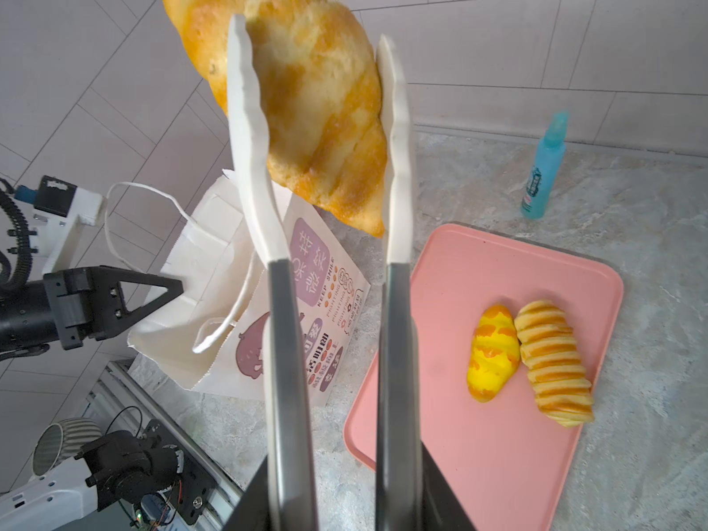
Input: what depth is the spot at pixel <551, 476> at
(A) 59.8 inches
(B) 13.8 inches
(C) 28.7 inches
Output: B
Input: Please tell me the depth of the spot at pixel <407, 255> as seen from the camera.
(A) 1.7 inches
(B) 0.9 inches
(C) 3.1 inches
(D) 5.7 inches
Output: C
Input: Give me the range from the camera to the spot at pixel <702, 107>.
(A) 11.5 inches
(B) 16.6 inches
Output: B
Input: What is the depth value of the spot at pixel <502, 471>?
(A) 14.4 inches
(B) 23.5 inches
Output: A
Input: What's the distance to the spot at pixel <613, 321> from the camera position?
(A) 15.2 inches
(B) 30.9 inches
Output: A
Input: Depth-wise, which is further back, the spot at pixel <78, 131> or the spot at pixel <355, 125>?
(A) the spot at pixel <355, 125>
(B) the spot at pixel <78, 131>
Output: B
